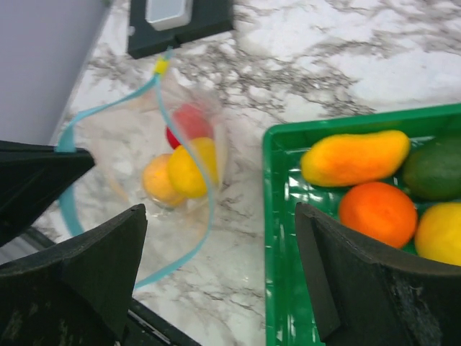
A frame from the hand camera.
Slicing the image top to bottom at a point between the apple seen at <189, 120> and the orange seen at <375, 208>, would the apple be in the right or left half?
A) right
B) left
B
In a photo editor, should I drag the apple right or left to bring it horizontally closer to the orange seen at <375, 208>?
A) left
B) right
B
